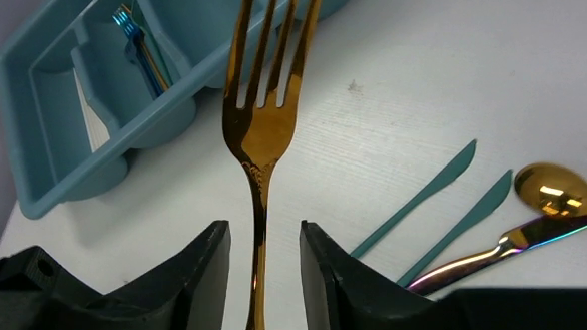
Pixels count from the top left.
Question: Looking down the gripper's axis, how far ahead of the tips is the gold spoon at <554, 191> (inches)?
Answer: In the pointing direction, the distance still to close between the jaws and the gold spoon at <554, 191> is 4.4 in.

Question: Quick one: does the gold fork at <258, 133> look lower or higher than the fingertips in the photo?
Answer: The gold fork at <258, 133> is higher in the photo.

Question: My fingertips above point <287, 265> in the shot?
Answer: Yes.

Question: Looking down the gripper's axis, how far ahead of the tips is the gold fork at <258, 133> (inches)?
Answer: In the pointing direction, the distance still to close between the jaws and the gold fork at <258, 133> is 0.8 in.

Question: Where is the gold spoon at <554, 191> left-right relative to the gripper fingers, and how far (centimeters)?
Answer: In the left-right direction, the gold spoon at <554, 191> is displaced from the claw by 22.9 cm right.

